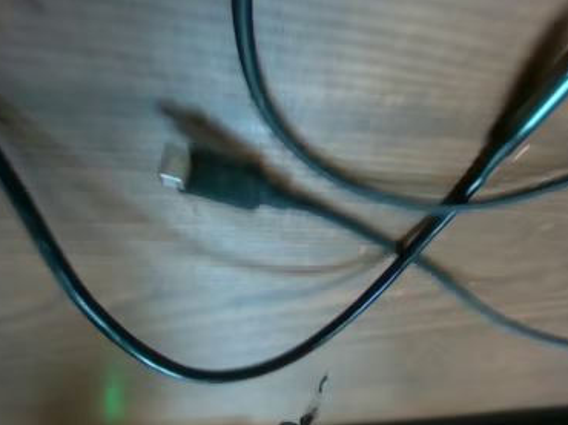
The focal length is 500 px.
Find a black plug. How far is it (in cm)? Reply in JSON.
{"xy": [208, 174], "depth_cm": 12.8}
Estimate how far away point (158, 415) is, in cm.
30.5
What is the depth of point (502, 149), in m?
0.139
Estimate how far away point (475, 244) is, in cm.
19.0
